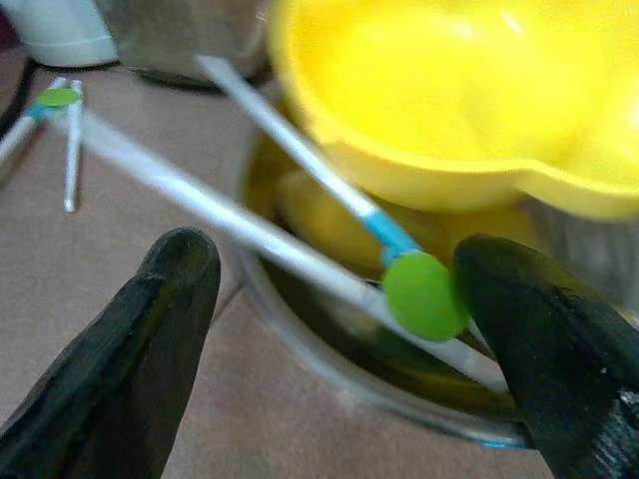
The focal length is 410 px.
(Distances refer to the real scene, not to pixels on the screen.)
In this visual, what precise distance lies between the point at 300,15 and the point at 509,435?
0.149 m

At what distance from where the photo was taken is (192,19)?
0.214 meters

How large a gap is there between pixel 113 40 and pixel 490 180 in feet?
0.853

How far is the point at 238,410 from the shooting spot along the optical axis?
0.405 ft

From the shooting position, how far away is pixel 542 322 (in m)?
0.069

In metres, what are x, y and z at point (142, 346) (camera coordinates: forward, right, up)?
(0.061, -0.027, -0.016)

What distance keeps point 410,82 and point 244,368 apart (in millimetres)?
129

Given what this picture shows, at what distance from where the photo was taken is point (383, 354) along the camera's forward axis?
12.6 centimetres

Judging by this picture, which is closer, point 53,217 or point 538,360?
point 538,360

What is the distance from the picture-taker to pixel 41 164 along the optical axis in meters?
0.229

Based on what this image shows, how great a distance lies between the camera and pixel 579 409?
6.1 centimetres

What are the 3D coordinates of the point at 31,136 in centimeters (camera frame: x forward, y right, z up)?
(25.0, -18.2, 6.3)

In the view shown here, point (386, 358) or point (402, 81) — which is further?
point (402, 81)

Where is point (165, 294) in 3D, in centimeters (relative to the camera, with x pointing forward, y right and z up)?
(7.1, -2.8, -1.0)

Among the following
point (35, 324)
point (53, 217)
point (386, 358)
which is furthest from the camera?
point (53, 217)

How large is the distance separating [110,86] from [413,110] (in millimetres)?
233

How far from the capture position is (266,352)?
0.439ft

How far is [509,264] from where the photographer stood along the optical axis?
3.22 inches

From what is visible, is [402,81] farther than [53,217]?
No

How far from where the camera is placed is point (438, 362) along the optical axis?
0.118 meters

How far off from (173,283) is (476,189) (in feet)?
0.265

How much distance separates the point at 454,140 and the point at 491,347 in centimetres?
8.9

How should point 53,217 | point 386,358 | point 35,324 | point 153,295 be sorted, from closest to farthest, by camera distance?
point 153,295
point 386,358
point 35,324
point 53,217
